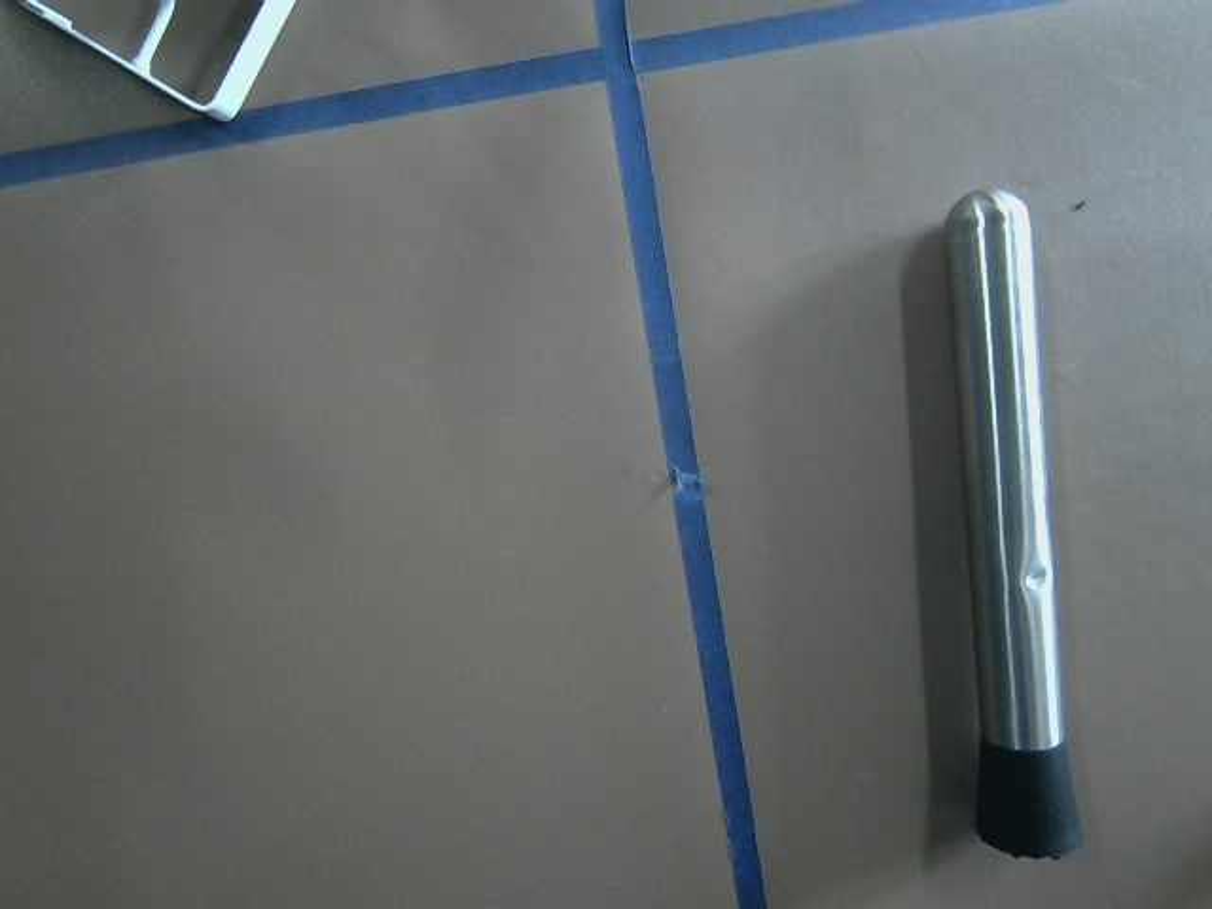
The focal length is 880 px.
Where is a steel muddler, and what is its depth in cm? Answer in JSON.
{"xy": [1014, 514], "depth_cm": 27.0}
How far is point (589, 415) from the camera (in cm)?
28.5
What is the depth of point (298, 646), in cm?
29.4
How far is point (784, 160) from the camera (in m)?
0.28
